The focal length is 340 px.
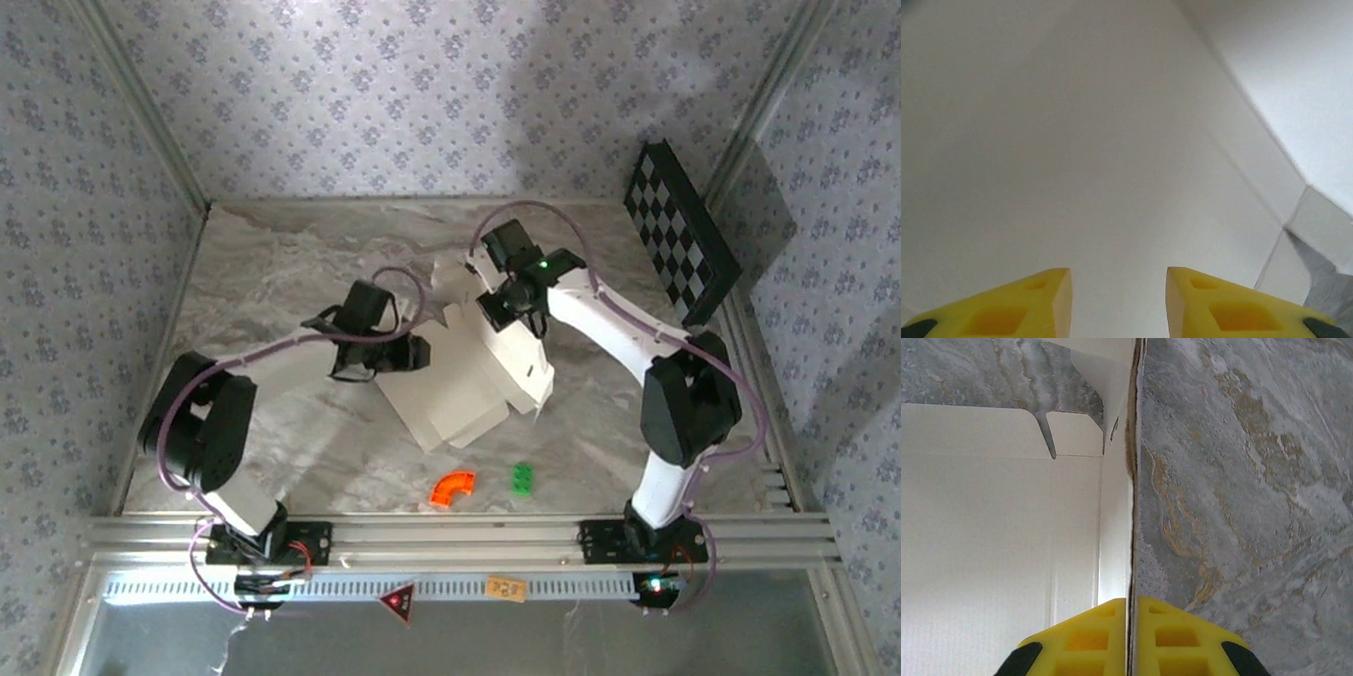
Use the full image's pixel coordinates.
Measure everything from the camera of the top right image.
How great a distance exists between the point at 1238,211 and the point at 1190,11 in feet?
0.39

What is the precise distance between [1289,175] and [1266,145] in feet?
0.10

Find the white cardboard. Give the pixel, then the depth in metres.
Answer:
[1057,141], 0.142 metres

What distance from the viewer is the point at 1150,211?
0.561ft

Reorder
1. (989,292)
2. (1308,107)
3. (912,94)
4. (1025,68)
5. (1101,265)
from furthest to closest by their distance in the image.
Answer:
(1308,107) → (1101,265) → (1025,68) → (912,94) → (989,292)

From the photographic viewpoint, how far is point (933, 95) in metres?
0.12

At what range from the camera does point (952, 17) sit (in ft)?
0.39

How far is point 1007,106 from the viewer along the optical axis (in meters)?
0.13

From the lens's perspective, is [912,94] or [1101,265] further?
[1101,265]

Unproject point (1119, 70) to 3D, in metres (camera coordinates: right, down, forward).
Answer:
(-0.004, -0.046, 0.157)

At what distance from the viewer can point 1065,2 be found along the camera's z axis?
0.462 ft

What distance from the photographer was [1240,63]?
196 millimetres

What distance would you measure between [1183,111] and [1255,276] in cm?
11.8

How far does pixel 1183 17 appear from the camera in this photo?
17.7cm

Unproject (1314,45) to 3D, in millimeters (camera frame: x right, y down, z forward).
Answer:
(93, -61, 170)

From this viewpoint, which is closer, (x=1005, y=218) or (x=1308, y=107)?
(x=1005, y=218)

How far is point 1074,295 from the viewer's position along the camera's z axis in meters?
0.15

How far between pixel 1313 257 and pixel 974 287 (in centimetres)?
23.3
